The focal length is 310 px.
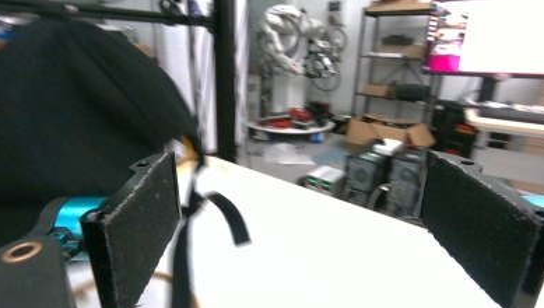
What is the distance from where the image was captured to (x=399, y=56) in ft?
9.592

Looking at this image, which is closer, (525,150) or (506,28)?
(506,28)

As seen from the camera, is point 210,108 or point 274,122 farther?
point 274,122

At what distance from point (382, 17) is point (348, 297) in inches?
134.89

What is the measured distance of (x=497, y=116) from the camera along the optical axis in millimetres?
1301

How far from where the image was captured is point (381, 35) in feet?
10.542

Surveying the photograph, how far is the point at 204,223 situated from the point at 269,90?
2.840 m

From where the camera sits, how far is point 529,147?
2.134 m

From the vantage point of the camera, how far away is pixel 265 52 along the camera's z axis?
280.7 cm

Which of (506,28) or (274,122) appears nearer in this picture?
(506,28)

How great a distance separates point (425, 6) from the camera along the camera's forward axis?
2.669 m

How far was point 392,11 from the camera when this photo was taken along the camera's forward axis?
9.279 ft

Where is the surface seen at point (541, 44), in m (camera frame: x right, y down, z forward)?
(1.169, -0.476, 1.332)

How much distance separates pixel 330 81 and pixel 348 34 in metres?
0.542

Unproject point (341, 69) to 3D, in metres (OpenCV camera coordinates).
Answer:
(0.787, -0.955, 3.446)

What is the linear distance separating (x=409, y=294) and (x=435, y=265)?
0.075 meters

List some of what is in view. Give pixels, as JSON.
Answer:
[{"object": "cap", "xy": [62, 115]}]

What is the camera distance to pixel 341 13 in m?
3.325
